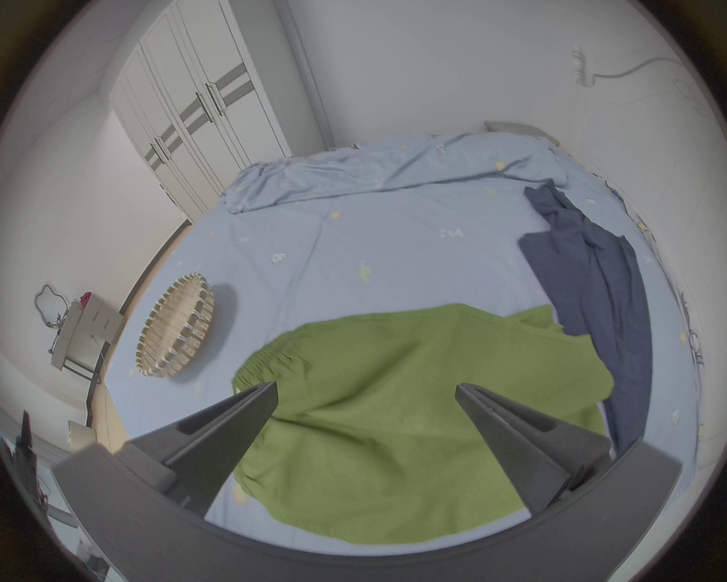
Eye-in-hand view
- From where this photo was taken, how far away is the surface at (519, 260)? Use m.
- 0.305 metres
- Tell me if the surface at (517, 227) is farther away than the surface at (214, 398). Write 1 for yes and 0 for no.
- 1
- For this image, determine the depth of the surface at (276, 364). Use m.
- 0.244 metres
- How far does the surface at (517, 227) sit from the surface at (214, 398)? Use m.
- 0.705 metres
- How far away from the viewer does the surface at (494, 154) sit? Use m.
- 0.458 metres
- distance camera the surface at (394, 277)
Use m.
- 0.348 metres
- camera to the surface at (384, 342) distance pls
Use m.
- 0.249 metres
